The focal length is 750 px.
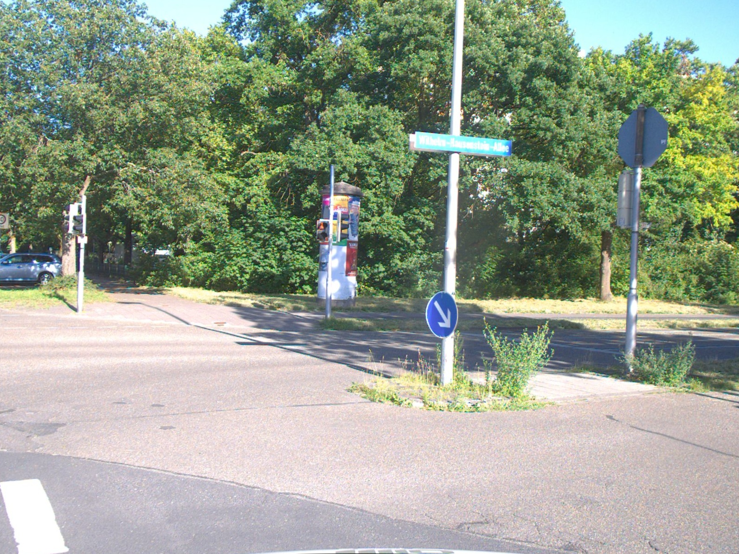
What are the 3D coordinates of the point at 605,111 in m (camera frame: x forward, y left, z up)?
(32.27, -10.17, 6.80)

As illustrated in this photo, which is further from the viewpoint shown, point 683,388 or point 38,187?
point 38,187

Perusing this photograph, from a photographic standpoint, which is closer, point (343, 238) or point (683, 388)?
point (683, 388)

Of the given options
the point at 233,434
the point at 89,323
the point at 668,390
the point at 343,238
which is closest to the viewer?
the point at 233,434

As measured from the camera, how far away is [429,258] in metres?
33.6

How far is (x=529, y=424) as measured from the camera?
8075mm

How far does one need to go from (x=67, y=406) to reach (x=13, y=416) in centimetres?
70

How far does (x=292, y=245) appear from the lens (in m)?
32.5

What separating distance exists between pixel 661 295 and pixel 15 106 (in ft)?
120

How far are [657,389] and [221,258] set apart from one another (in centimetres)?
2525

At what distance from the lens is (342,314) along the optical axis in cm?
2425

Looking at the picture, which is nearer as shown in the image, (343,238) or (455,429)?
(455,429)

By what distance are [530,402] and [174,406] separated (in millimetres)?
4262

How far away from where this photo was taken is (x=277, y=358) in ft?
41.2

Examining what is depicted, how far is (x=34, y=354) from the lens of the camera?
11474 mm

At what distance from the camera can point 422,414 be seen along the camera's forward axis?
8.16m

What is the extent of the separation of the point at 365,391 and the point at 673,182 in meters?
28.9

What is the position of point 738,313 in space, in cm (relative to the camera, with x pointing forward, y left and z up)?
(3795, -1858, -173)

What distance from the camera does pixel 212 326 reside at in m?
19.0

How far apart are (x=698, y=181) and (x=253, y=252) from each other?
19204 mm

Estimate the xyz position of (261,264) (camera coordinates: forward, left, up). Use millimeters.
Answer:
(33014, 4810, 543)

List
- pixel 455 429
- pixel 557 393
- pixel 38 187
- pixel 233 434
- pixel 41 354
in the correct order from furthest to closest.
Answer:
pixel 38 187, pixel 41 354, pixel 557 393, pixel 455 429, pixel 233 434

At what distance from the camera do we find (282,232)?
107 feet
